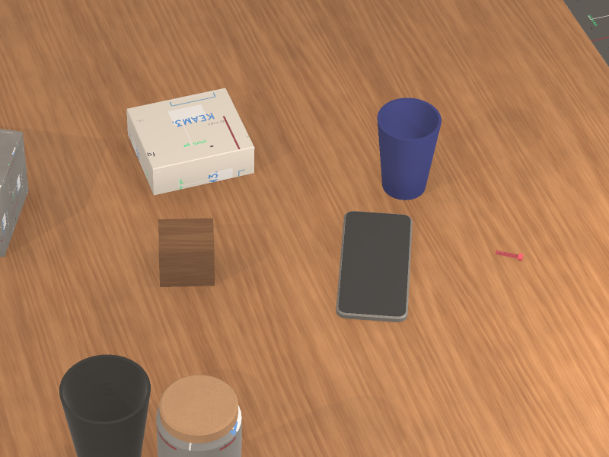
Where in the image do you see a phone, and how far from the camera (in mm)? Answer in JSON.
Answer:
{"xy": [374, 266], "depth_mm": 2142}

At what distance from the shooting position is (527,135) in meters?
2.304

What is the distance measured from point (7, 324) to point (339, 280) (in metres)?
0.344

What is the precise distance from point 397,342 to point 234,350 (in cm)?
16.7

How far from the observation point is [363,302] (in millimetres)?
2106

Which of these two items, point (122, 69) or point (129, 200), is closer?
point (129, 200)

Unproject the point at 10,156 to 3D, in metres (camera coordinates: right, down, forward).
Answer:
(-0.307, -0.075, 2.130)

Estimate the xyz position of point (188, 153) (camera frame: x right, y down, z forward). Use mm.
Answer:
(-126, -81, 2210)

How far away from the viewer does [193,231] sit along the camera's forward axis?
2111 millimetres

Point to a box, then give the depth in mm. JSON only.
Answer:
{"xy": [190, 141], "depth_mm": 2224}

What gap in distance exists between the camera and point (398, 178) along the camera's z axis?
2.199m

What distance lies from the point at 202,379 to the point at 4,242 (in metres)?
0.384

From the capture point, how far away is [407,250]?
2159mm

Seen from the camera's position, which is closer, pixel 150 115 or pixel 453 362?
pixel 453 362

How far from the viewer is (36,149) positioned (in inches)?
89.25

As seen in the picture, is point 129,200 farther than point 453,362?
Yes

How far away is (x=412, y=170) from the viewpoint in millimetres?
2187

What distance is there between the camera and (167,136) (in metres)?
2.228

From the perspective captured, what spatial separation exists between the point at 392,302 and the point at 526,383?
0.165 meters
